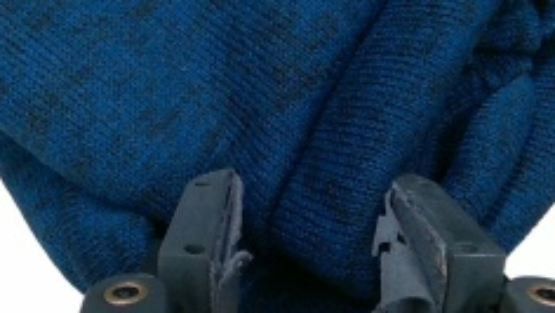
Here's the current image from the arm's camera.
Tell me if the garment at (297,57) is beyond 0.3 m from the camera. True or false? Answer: False
